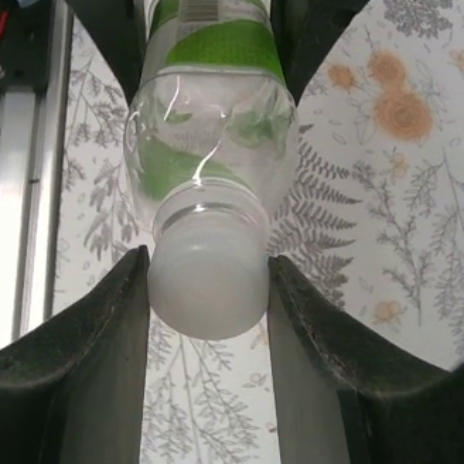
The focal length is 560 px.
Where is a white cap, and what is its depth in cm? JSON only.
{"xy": [210, 259], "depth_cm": 13.6}
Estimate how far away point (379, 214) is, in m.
0.397
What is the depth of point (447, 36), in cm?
46.2
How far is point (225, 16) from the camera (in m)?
0.204
